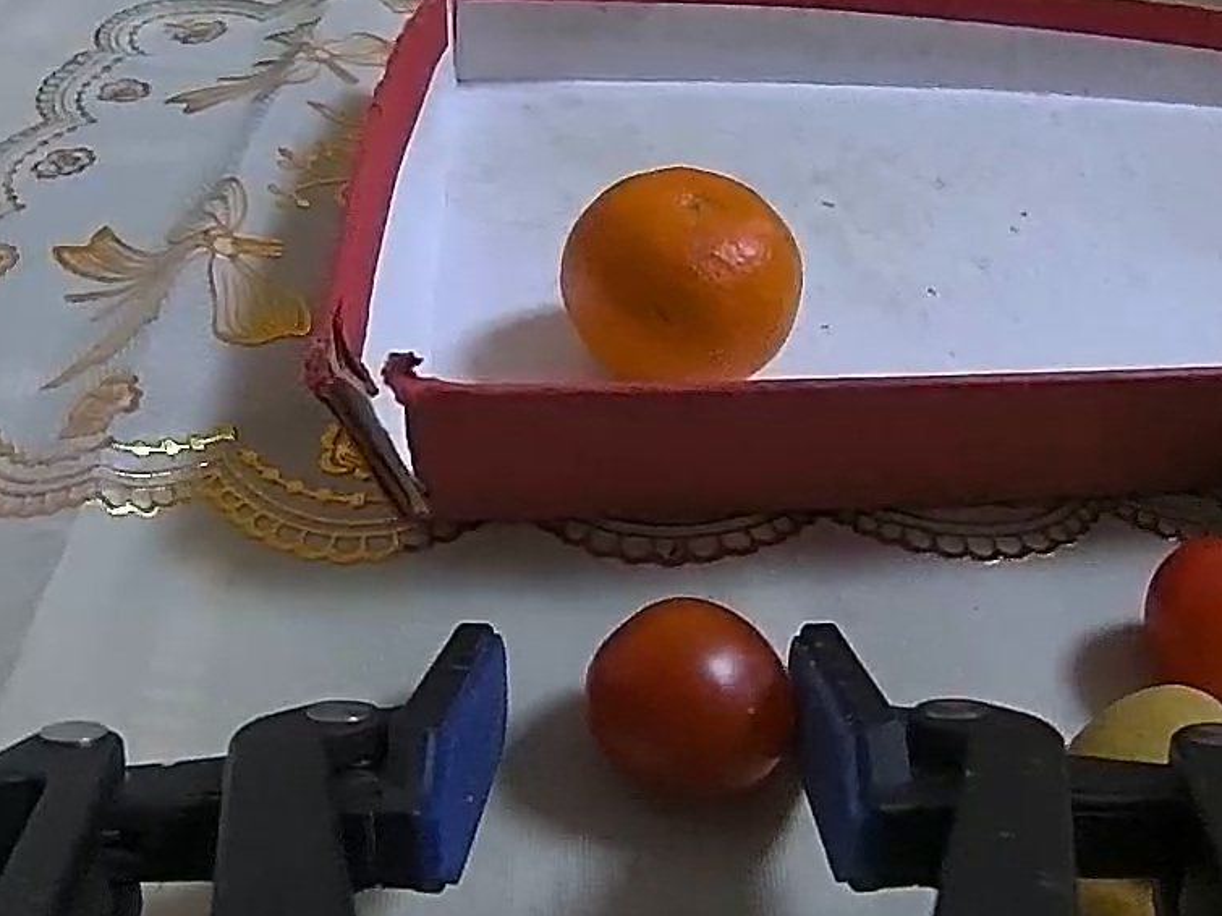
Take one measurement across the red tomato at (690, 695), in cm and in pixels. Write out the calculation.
True span: about 2.6 cm
Opposite edges: (690, 597), (690, 800)
Span in the image = 800 - 597 = 203 px
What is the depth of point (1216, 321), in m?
0.260
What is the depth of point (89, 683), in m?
0.161
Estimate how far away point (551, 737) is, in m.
0.164
